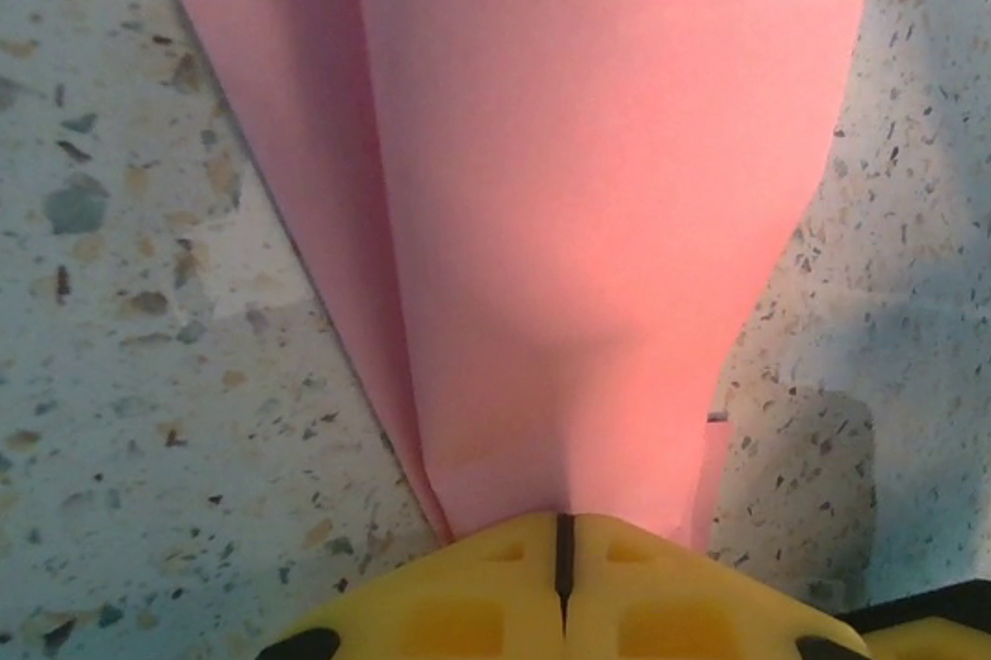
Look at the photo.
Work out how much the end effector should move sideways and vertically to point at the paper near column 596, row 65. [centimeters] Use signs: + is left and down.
(-0.3, -5.9)
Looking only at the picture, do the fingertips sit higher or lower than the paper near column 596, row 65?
lower
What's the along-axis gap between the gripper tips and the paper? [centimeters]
1.3
